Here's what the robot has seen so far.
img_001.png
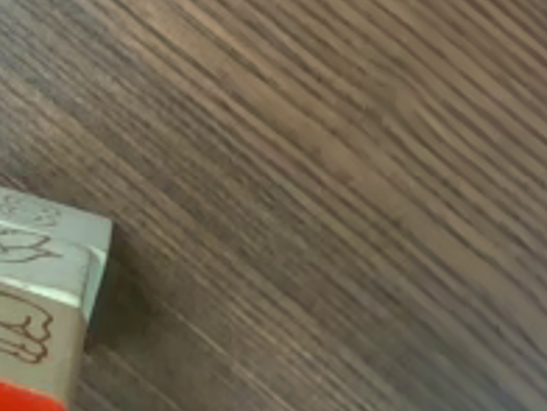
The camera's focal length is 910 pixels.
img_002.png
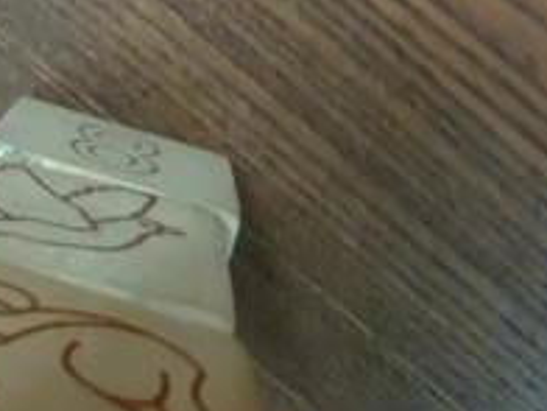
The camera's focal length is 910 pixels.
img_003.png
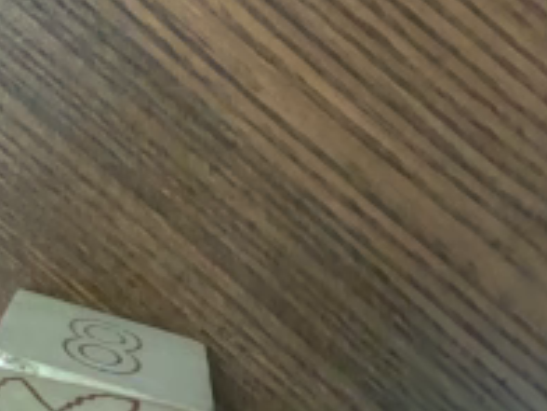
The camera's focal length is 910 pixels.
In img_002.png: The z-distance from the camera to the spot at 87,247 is three inches.
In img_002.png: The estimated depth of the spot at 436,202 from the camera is five inches.
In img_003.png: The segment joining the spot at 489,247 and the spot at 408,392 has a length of one inch.
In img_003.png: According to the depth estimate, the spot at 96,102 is five inches from the camera.
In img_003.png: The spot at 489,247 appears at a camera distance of six inches.
